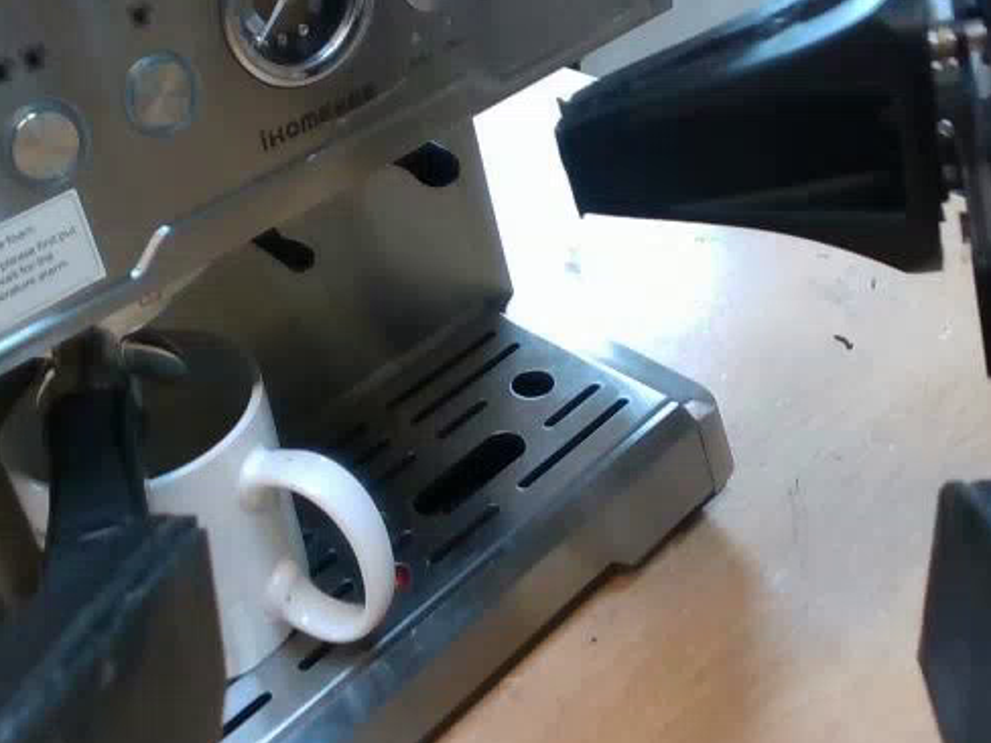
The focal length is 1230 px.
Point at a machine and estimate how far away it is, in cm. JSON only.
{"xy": [187, 41], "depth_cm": 28.9}
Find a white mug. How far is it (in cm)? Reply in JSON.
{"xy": [220, 467], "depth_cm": 37.4}
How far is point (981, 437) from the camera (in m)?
0.572
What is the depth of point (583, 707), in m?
0.468
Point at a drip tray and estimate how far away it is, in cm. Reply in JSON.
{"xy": [526, 467], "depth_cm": 49.2}
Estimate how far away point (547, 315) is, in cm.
57.8
